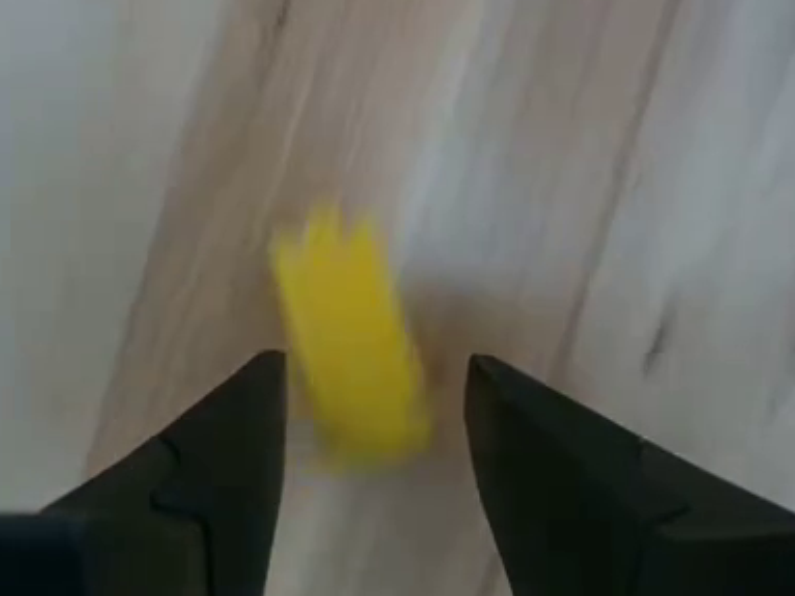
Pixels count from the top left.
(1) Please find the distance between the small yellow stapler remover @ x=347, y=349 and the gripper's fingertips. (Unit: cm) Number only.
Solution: 0.8
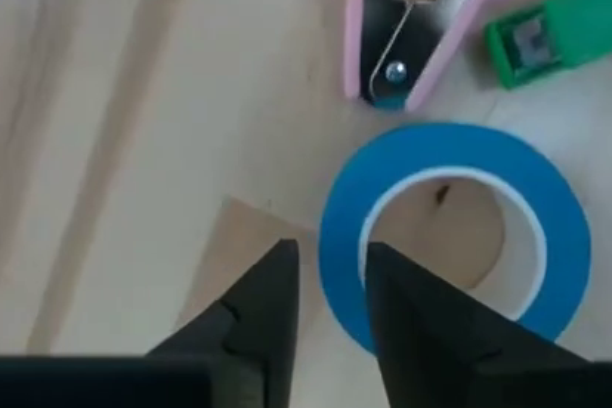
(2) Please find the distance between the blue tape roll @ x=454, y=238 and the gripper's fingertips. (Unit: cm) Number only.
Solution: 4.4
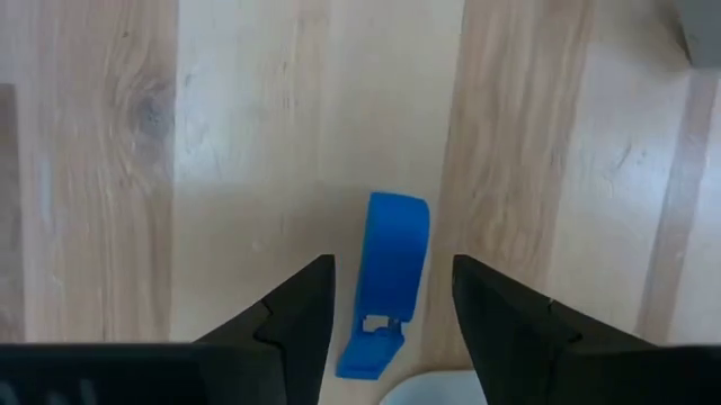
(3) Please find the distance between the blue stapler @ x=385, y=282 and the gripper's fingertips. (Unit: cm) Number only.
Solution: 0.6
